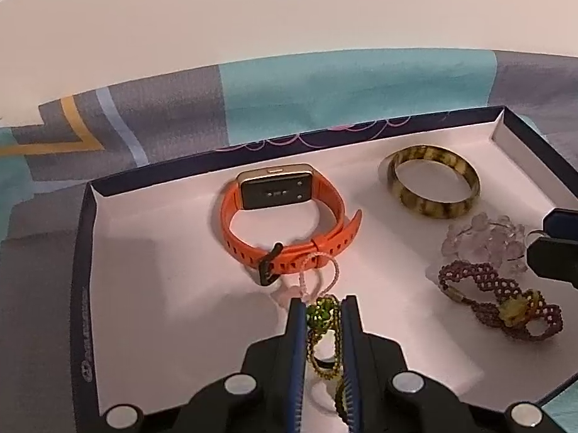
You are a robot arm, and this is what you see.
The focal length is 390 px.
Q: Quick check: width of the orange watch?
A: 6.6 cm
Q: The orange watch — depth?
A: 21.2 cm
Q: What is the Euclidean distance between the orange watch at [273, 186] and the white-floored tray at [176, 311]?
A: 8.5 cm
